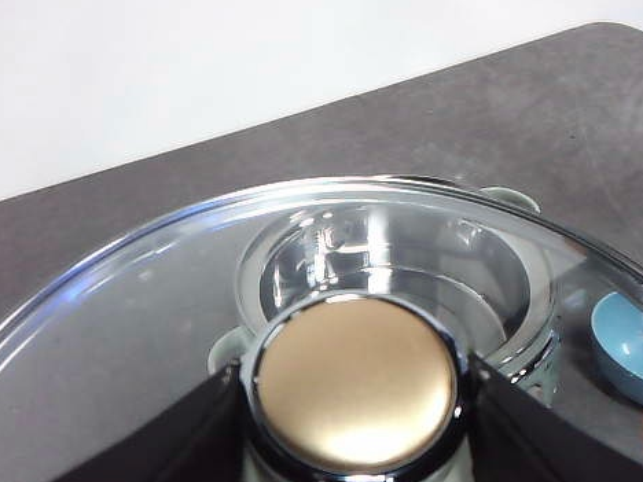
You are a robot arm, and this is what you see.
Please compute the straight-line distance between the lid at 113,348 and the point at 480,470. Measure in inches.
Straight line: 4.4 in.
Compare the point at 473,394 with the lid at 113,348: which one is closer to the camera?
That would be the point at 473,394.
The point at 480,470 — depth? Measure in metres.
Somewhere near 0.110 m.
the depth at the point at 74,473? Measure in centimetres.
It's 8.7 cm away.
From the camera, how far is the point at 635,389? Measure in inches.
18.9 in, roughly.
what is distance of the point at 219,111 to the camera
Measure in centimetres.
About 91.2 cm.
